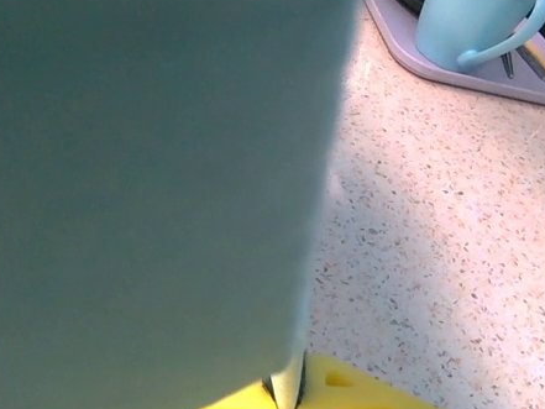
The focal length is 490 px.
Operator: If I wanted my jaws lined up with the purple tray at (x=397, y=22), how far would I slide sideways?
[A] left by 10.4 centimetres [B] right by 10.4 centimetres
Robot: B
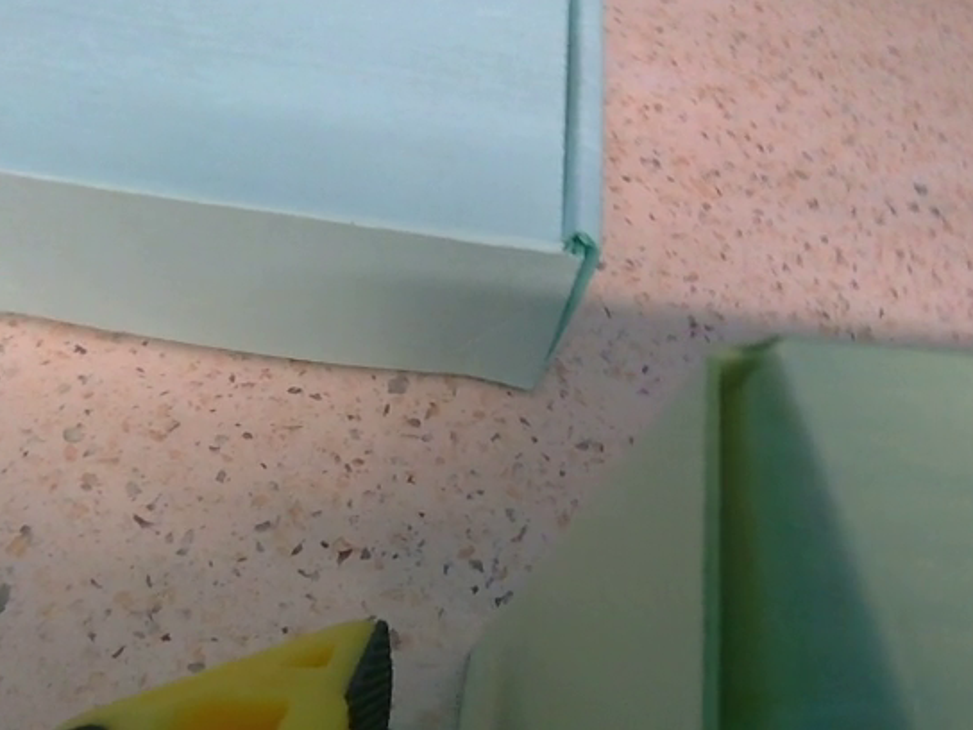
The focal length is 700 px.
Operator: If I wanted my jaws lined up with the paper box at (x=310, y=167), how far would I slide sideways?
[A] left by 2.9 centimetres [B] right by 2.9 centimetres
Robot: A
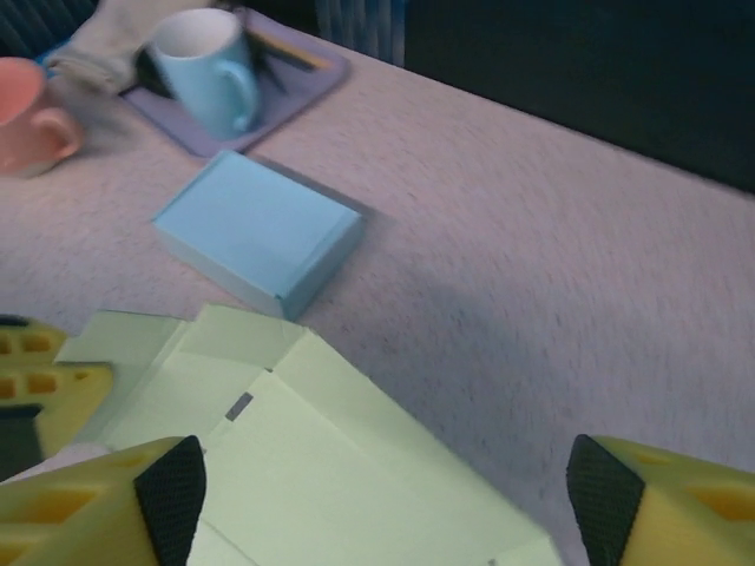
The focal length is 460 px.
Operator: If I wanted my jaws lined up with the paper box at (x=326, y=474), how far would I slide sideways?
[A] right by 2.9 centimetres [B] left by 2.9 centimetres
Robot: B
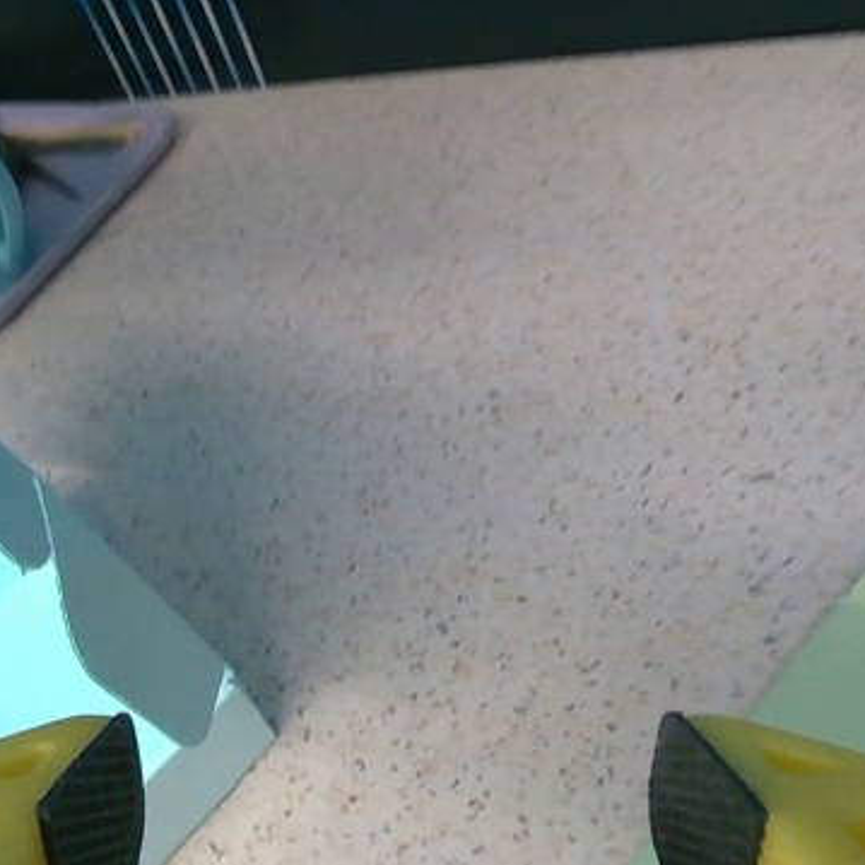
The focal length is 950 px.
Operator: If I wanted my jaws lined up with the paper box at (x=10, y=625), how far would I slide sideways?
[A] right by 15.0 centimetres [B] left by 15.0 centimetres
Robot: B
